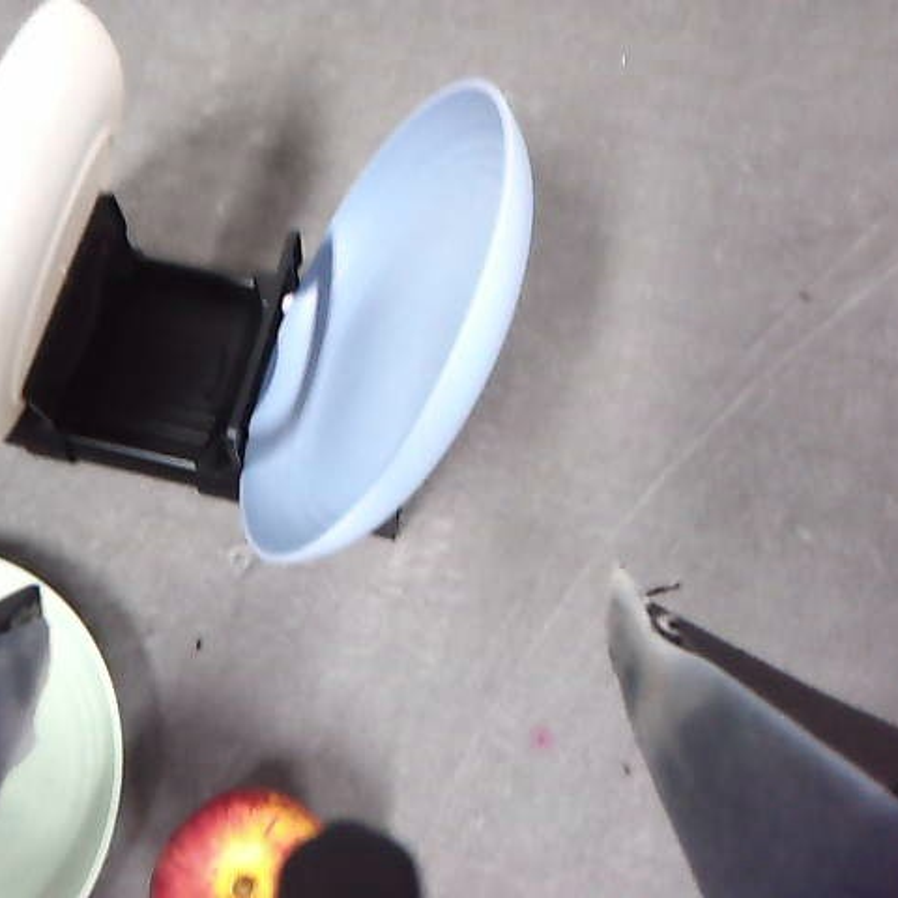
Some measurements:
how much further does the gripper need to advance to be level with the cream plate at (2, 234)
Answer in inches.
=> About 6.1 in, forward only.
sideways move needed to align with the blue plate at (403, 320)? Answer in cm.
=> 2.9 cm to the right, more or less.
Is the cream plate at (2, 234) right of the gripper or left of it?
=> left
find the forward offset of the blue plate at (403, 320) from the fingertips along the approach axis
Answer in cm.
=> Roughly 23.0 cm ahead of the tips.
